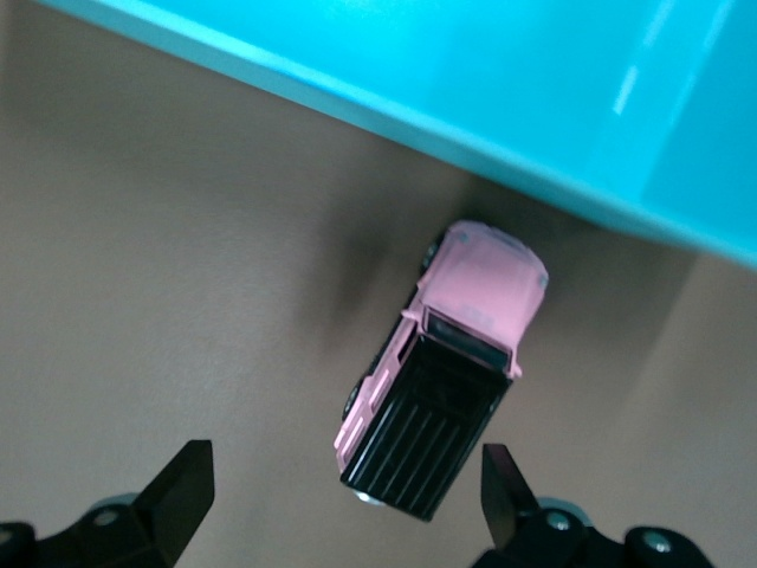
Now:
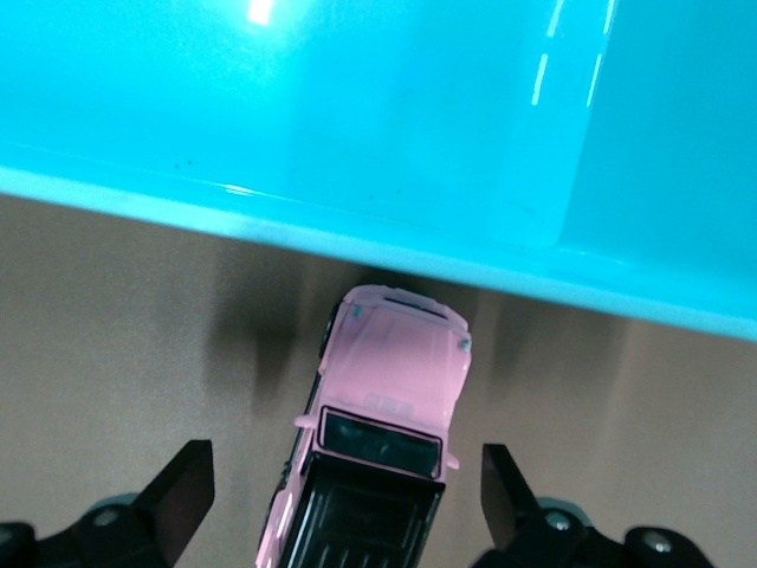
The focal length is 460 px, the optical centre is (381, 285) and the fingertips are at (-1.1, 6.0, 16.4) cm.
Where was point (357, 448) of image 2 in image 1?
[449, 340]
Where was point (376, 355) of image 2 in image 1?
[473, 276]
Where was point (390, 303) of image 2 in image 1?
[490, 237]
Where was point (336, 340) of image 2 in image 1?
[442, 259]
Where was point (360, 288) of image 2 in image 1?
[464, 221]
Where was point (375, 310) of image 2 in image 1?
[478, 240]
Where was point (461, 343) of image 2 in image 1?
[540, 279]
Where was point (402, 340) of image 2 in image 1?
[495, 267]
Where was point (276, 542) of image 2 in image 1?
[368, 406]
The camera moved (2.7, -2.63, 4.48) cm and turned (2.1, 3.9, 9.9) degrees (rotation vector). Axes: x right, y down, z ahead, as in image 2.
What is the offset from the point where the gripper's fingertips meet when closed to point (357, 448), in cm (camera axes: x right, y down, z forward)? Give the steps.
In image 1: (449, 340)
Lens distortion: small
Without the rotation = (449, 340) rotated by (-2.1, -3.9, -9.9) degrees = (427, 347)
Parallax in y = 347 − 448 = -101 px
Pixels from centre = 347 − 285 = 62 px
Depth = (focal length × move down − pixels from centre × move ahead) ÷ parallax = (460 × (-2.63) − 62 × 4.48) ÷ (-101) = (-1209.8 − 277.76) ÷ (-101) = -1487.56 ÷ (-101) = 14.7 cm
Right of the camera = (x − centre x) × depth ÷ focal length = (357 − 381) × 14.7 ÷ 460 = -0.8 cm
Down from the camera = (y − centre y) × depth ÷ focal length = (448 − 285) × 14.7 ÷ 460 = 5.2 cm
From the fingertips = (right, down, depth) − fingertips = (-0.8, 5.2, 14.7) − (-1.1, 6.0, 16.4) = (0.3, -0.8, -1.7) cm
Between the fingers? yes
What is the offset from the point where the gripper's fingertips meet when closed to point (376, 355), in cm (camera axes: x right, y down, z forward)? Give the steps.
In image 1: (473, 276)
Lens distortion: small
Without the rotation = (473, 276) rotated by (-2.1, -3.9, -9.9) degrees = (439, 280)
Parallax in y = 280 − 355 = -75 px
Pixels from centre = 280 − 285 = -5 px
Depth = (focal length × move down − pixels from centre × move ahead) ÷ parallax = (460 × (-2.63) − (-5) × 4.48) ÷ (-75) = (-1209.8 − (-22.4)) ÷ (-75) = -1187.4 ÷ (-75) = 15.8 cm
Right of the camera = (x − centre x) × depth ÷ focal length = (376 − 381) × 15.8 ÷ 460 = -0.2 cm
Down from the camera = (y − centre y) × depth ÷ focal length = (355 − 285) × 15.8 ÷ 460 = 2.4 cm
From the fingertips = (right, down, depth) − fingertips = (-0.2, 2.4, 15.8) − (-1.1, 6.0, 16.4) = (0.9, -3.6, -0.6) cm
Between the fingers? no
